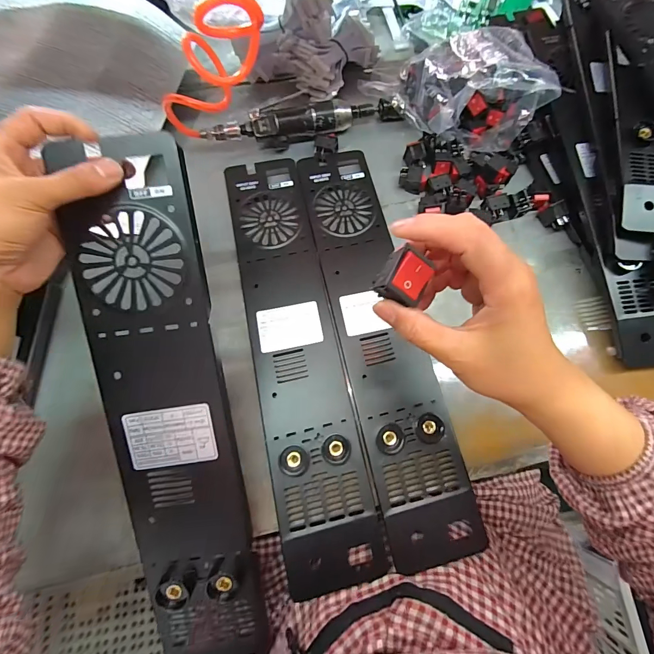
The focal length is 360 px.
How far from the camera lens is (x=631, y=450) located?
0.699 ft

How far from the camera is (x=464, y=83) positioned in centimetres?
38.8

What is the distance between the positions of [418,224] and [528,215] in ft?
1.278

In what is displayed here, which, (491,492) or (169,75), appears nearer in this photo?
(491,492)

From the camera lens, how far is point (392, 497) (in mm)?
370

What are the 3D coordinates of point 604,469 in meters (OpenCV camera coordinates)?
(0.178, 0.091, 0.220)

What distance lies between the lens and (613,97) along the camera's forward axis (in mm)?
414

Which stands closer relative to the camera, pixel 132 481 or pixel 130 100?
pixel 132 481

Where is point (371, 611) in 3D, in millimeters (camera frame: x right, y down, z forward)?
(42, 254, 335)

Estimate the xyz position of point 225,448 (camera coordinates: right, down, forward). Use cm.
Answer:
(-8.4, 10.3, 32.5)

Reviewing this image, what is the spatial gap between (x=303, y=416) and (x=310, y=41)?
1.686 feet

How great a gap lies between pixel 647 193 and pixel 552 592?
0.454 meters

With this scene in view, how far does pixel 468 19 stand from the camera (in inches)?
22.34

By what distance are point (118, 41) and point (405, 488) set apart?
2.190 ft

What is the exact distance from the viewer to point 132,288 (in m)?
0.297

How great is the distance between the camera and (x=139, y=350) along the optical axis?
0.309 m

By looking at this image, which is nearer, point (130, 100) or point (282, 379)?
point (282, 379)

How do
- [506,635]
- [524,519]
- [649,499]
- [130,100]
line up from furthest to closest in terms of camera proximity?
1. [130,100]
2. [524,519]
3. [506,635]
4. [649,499]

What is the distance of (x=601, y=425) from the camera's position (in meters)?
0.212

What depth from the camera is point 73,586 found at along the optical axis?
42.33 inches

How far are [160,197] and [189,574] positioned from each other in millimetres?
332

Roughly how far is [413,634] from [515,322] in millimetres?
289

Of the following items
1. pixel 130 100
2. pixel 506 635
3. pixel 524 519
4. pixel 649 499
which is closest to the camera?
pixel 649 499
